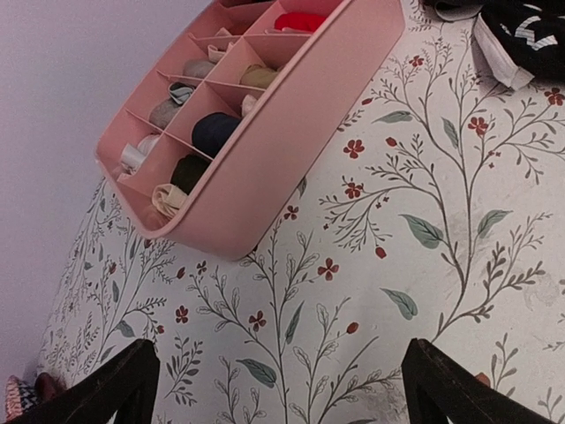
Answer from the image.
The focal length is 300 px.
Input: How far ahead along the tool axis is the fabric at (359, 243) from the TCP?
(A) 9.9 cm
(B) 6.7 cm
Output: (A) 9.9 cm
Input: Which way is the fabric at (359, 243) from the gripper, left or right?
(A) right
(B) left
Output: (A) right
